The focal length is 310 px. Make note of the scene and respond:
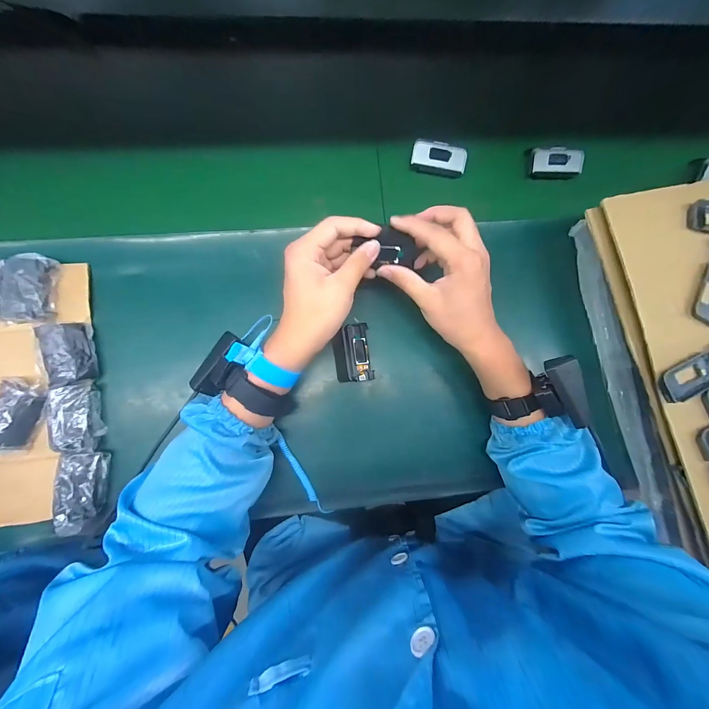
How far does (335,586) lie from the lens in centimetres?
31.1

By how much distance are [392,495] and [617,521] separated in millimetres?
226

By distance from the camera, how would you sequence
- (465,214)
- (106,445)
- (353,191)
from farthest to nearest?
1. (353,191)
2. (106,445)
3. (465,214)

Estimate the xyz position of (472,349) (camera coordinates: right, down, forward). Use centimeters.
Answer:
(12.9, -0.6, 33.9)

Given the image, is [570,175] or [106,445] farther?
[570,175]

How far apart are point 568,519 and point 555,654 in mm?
142

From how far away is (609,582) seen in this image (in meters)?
0.27

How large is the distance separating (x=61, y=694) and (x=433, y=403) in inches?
14.85

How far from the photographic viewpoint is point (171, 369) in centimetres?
38.0

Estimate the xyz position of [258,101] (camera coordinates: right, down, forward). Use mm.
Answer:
(-200, -528, 647)

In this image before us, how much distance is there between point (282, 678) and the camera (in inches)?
8.13

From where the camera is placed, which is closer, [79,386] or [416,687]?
[416,687]

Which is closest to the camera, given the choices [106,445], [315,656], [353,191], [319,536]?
[315,656]

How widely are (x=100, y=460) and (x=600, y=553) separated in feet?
1.74

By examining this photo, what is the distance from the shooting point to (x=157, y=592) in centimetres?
24.7

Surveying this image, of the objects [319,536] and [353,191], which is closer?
[353,191]

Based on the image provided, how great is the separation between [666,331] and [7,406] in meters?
0.74

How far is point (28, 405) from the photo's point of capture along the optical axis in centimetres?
34.1

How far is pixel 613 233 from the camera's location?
0.36m

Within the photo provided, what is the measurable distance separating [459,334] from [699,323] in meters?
0.28

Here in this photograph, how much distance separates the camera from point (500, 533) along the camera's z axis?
494mm

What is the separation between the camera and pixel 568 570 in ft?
0.99

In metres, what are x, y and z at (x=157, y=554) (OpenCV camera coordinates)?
(-0.169, 0.172, 0.266)
